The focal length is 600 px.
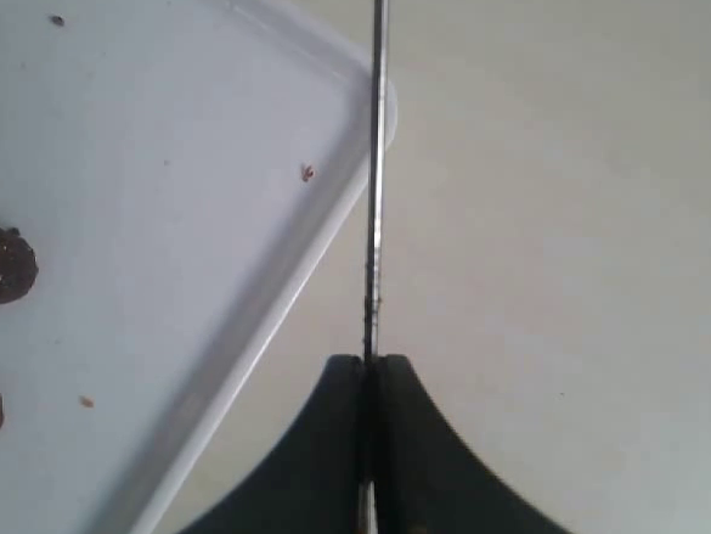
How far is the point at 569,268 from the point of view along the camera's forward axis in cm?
24.8

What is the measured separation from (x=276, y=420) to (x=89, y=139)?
0.427 feet

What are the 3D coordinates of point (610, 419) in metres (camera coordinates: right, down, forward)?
(0.101, 0.060, 0.241)

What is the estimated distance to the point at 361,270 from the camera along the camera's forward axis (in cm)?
24.0

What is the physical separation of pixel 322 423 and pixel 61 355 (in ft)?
0.55

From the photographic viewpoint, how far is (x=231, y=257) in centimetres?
23.4

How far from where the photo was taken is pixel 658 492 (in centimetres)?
23.9

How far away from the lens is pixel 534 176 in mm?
252

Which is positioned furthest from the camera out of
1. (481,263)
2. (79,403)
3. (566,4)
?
(566,4)

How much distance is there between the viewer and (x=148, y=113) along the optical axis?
0.781ft

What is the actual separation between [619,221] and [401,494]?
21.4cm

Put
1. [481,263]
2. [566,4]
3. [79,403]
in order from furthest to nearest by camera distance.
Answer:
1. [566,4]
2. [481,263]
3. [79,403]

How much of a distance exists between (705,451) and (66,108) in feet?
0.94

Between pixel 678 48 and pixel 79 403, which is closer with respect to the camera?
pixel 79 403

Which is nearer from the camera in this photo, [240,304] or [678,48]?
[240,304]

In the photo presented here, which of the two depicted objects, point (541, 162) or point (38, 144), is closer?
point (38, 144)

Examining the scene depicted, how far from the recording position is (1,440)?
0.22m

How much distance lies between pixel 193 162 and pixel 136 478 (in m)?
0.12

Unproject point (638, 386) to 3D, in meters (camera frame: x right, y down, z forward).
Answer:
(0.114, 0.048, 0.245)

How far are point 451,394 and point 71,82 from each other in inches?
7.61

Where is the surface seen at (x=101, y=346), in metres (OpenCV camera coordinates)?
(-0.093, 0.029, 0.225)

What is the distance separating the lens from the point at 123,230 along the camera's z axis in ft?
0.76

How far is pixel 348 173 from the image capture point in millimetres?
241
